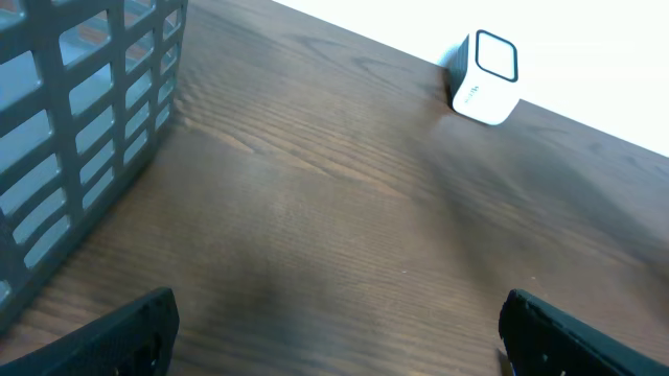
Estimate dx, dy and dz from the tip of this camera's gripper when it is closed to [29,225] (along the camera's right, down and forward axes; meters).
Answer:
(-0.128, -0.018, 0.046)

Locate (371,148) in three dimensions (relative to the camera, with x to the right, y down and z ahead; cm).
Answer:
(3.8, -4.3, 37.2)

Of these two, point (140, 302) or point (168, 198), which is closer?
point (140, 302)

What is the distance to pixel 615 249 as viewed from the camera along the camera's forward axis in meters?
0.416

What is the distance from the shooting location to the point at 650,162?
664mm

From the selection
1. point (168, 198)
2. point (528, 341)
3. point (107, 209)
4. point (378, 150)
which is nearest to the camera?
point (528, 341)

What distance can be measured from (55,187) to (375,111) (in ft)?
1.124

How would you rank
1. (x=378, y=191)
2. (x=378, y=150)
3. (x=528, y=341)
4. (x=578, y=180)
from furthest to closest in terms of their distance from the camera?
(x=578, y=180) → (x=378, y=150) → (x=378, y=191) → (x=528, y=341)

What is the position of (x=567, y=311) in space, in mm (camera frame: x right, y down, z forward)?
(218, 117, 318)

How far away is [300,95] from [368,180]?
0.437 feet

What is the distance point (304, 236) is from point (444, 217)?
153 mm

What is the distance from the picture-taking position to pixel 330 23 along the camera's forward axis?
0.550 m

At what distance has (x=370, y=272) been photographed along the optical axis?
270 millimetres

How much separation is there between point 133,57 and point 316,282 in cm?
18.0

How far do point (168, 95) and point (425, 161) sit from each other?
275 millimetres

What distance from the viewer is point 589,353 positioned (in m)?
0.064

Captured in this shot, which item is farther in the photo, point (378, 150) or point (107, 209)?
point (378, 150)

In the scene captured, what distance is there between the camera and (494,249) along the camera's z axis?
33.8cm

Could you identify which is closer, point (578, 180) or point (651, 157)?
point (578, 180)

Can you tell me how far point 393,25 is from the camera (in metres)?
0.551

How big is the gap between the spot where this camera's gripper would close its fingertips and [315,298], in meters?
0.151

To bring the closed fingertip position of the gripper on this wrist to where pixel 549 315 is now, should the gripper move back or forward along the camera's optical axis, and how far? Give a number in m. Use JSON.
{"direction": "back", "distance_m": 0.019}

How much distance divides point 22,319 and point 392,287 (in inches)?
8.96

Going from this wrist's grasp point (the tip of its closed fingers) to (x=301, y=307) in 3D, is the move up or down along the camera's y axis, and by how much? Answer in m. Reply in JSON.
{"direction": "down", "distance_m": 0.048}

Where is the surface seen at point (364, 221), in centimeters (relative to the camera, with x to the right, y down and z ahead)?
(2.5, 2.9, 30.1)

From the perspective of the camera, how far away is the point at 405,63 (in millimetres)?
550

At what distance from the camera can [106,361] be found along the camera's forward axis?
0.070 m
